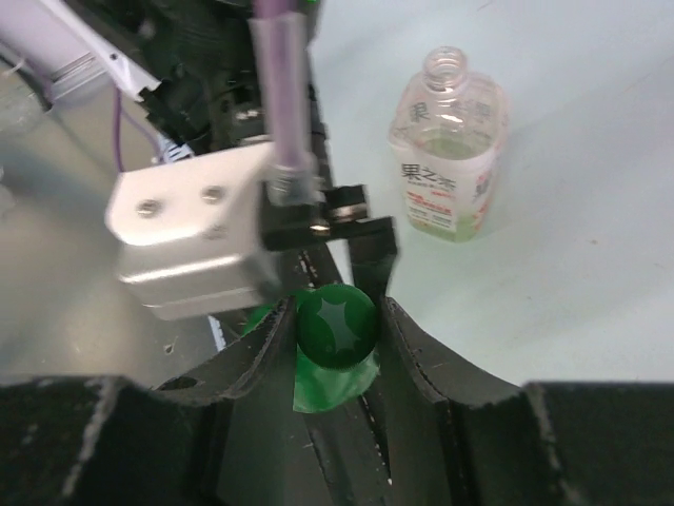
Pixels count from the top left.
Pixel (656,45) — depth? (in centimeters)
~45.5 centimeters
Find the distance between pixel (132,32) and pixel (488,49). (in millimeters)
~446 millimeters
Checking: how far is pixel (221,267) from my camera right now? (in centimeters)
~11.3 centimeters
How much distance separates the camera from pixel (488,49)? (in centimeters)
~50.6 centimeters
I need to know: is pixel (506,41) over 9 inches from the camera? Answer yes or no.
yes
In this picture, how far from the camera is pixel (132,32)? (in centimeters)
~19.4 centimeters
